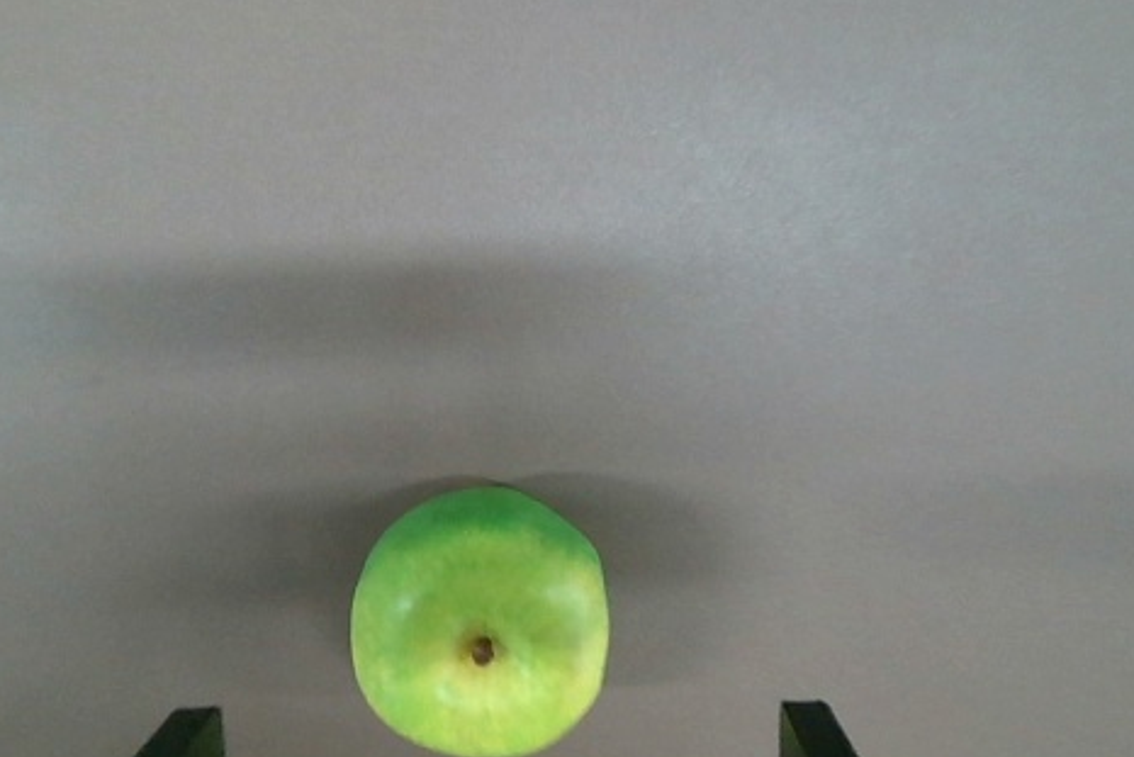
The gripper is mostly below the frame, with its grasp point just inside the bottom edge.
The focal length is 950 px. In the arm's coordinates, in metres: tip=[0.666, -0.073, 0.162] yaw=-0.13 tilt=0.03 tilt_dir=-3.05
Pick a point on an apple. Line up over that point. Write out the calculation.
Apple: pixel (480, 604)
Spot straight below the gripper: (536, 535)
Offset right in the picture ≈ -0.015 m
Offset up in the picture ≈ -0.017 m
Picture right, in the arm's axes = (cos(yaw), sin(yaw)) = (cos(-0.13), sin(-0.13)) = (0.992, -0.130)
Picture up, in the arm's axes = (-sin(yaw), cos(yaw)) = (0.130, 0.992)
Move = offset right × picture right + offset up × picture up = -0.015 × (0.992, -0.130) + (-0.017) × (0.130, 0.992) = (-0.017, -0.015) m
New position = tip + move = (0.666, -0.073) + (-0.017, -0.015) = (0.649, -0.088) m
Length of the move = √((-0.017)² + (-0.015)²) = 0.023 m
Lined up before the move (within 0.02 m)? 0.023 ≥ 0.02, so no
